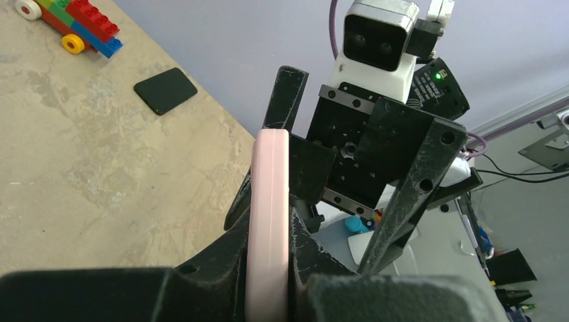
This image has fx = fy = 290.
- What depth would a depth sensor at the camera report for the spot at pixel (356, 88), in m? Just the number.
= 0.214
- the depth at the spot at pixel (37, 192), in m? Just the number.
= 0.337
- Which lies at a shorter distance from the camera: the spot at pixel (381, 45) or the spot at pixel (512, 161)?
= spot at pixel (381, 45)
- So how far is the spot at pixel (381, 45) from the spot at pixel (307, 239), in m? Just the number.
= 0.148
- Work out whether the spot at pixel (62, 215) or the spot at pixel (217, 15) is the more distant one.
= spot at pixel (217, 15)
